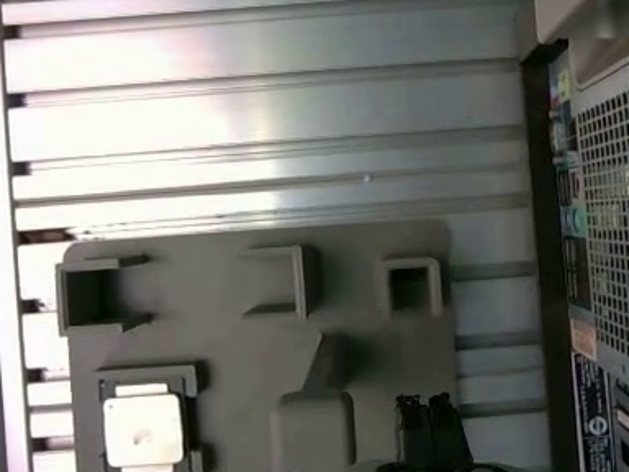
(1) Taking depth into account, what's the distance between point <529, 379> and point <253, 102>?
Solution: approx. 22.5 cm
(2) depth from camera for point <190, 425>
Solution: approx. 37.8 cm
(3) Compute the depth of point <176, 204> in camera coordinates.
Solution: approx. 38.4 cm
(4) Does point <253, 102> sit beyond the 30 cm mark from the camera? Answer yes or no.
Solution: yes
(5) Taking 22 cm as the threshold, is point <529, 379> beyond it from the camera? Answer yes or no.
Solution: yes
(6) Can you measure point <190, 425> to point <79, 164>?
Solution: approx. 16.3 cm
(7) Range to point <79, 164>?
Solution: approx. 39.0 cm
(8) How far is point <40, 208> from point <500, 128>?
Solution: approx. 27.0 cm
